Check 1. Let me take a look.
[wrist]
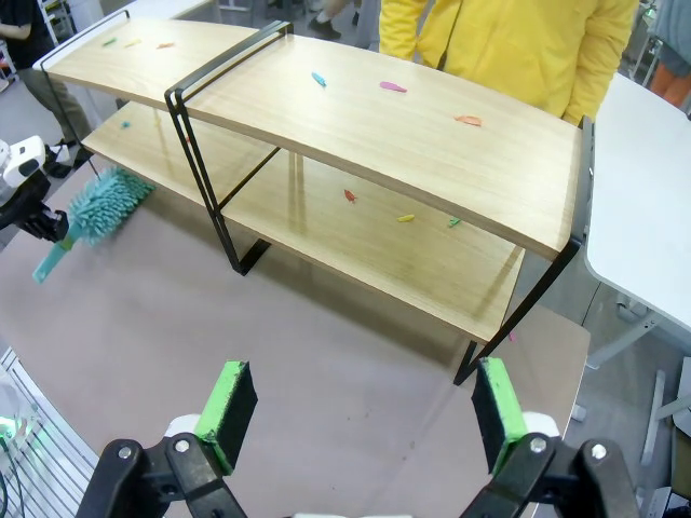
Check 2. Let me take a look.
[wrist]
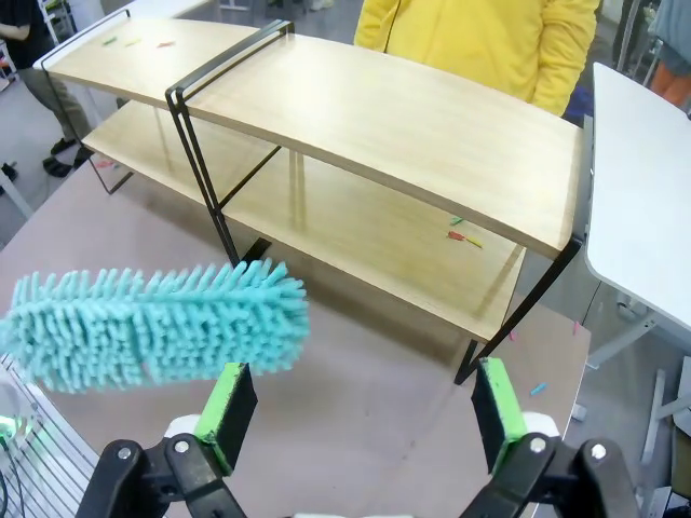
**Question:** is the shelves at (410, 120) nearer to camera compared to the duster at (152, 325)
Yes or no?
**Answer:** No.

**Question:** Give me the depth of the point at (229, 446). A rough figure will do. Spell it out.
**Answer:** Ten centimetres.

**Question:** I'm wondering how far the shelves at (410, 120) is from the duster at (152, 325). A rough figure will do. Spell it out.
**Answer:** Twenty-nine centimetres.

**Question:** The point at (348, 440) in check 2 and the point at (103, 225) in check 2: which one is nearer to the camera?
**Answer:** The point at (348, 440) in check 2.

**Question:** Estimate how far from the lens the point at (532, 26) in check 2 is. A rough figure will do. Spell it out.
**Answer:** Fifty-three centimetres.

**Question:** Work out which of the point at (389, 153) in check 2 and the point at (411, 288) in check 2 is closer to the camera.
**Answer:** The point at (389, 153) in check 2.

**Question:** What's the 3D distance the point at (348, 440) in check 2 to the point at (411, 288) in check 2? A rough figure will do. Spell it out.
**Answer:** Twenty-four centimetres.

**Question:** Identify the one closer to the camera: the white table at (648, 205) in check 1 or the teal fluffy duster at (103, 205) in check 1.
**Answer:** The teal fluffy duster.

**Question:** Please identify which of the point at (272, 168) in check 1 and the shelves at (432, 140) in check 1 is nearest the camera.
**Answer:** The shelves at (432, 140) in check 1.

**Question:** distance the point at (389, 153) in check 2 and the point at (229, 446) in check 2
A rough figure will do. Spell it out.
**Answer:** Twenty-eight centimetres.

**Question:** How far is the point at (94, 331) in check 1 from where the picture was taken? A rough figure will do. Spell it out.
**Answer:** Fifty-nine centimetres.

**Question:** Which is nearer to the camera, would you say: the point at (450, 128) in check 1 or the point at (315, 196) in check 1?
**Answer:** The point at (450, 128) in check 1.

